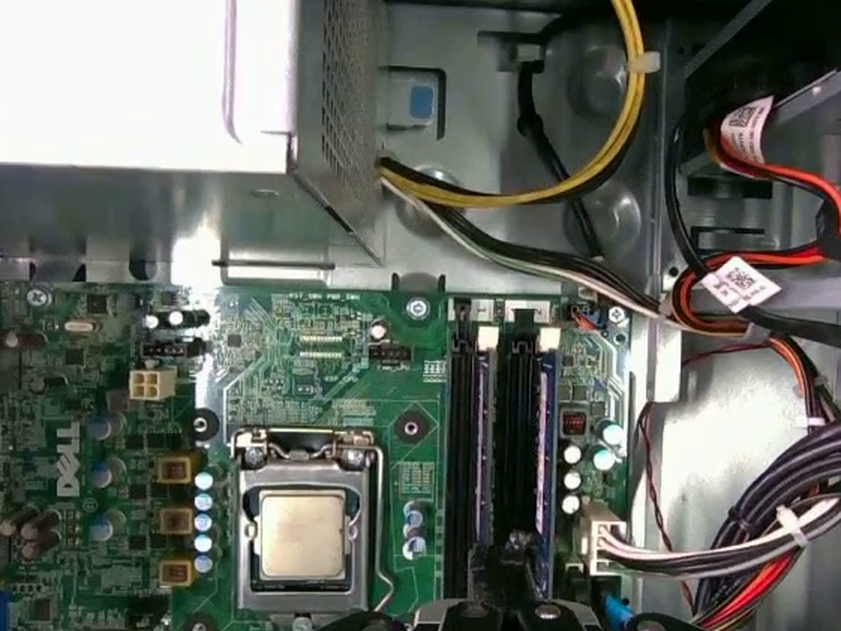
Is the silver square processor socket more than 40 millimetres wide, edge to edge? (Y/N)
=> N
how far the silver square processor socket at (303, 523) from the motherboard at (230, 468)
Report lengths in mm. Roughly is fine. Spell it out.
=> thirty-three millimetres
